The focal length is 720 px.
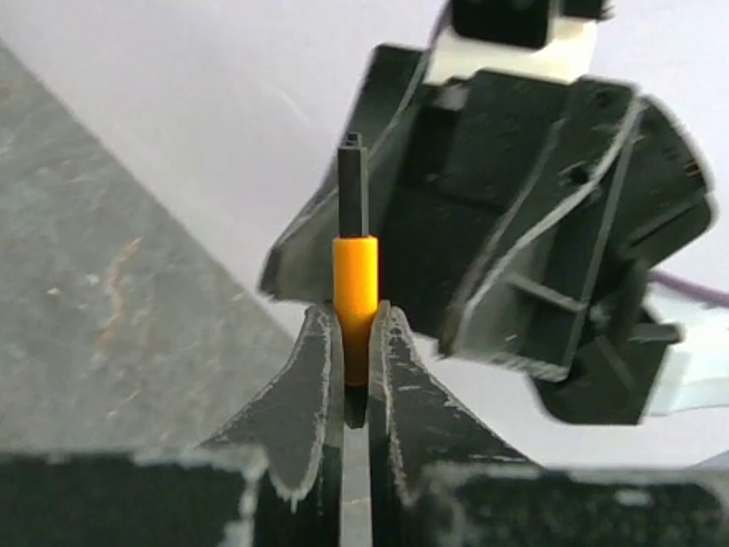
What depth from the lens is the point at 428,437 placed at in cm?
8.3

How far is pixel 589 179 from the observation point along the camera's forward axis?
0.723 feet

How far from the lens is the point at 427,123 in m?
0.27

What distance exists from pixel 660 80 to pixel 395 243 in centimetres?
51.0

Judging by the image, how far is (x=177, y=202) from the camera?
0.79 meters

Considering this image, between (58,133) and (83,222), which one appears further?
(58,133)

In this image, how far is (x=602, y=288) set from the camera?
331 mm

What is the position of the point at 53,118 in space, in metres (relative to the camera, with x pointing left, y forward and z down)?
(0.308, 0.702, -0.154)

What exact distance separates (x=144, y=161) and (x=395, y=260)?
0.60 metres

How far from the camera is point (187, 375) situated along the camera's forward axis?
1.907 ft

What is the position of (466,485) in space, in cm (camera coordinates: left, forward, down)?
(-0.5, 3.4, 1.0)

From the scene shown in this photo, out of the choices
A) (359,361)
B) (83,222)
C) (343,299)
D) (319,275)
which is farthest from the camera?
(83,222)

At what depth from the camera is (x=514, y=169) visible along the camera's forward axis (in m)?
0.25

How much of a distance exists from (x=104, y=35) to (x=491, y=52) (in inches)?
24.19

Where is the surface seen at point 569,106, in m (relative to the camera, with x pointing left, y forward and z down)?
(-0.069, 0.237, -0.056)

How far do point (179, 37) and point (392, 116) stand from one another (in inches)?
22.87

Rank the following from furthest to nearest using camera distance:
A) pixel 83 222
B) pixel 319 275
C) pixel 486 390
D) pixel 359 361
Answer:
pixel 486 390 > pixel 83 222 > pixel 319 275 > pixel 359 361

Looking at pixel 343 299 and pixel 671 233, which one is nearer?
pixel 343 299

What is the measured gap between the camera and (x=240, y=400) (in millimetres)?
612

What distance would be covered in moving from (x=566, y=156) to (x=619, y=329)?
0.14 meters

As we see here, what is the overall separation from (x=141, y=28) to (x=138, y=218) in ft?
0.72

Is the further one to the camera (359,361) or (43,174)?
(43,174)

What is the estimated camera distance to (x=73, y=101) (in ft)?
2.58
